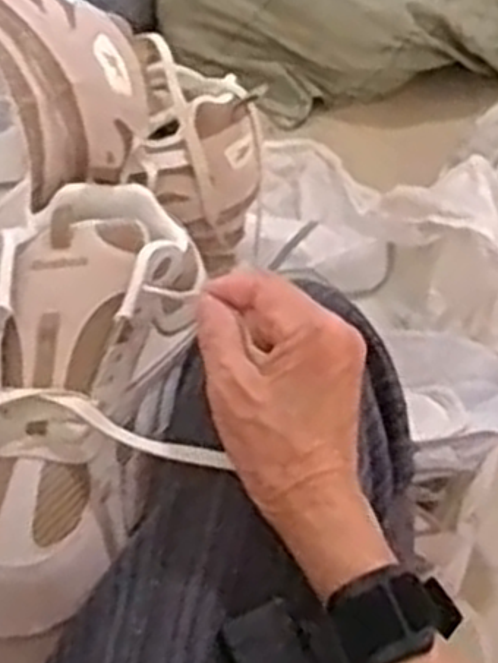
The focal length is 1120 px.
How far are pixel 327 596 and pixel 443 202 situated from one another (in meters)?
0.751

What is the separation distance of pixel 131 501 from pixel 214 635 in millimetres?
94

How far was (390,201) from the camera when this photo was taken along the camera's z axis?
4.198ft

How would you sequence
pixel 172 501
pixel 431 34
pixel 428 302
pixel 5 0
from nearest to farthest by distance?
1. pixel 172 501
2. pixel 5 0
3. pixel 428 302
4. pixel 431 34

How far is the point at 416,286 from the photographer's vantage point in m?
1.192

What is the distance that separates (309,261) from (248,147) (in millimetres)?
482

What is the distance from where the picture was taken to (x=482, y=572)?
3.428 ft

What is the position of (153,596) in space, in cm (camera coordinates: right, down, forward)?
(-4.4, 11.8, 51.7)

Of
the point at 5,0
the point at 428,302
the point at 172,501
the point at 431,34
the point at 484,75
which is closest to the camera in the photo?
the point at 172,501

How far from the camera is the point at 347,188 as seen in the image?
135.8 centimetres

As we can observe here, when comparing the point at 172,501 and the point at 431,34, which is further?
the point at 431,34

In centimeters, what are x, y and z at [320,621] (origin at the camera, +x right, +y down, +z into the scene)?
(2.9, 12.0, 48.3)

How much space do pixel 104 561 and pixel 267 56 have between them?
3.461ft

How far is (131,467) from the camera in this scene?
1.892 feet

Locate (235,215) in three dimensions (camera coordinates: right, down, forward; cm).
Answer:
(-0.9, -7.8, 74.5)

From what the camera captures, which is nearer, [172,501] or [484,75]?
[172,501]

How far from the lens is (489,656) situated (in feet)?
3.251

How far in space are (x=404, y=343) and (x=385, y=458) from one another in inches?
17.93

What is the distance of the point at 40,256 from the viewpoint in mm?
581

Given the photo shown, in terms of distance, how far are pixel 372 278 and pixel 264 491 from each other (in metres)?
0.724

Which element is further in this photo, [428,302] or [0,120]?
[428,302]

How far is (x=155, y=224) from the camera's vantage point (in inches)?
24.29

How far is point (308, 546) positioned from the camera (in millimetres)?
492
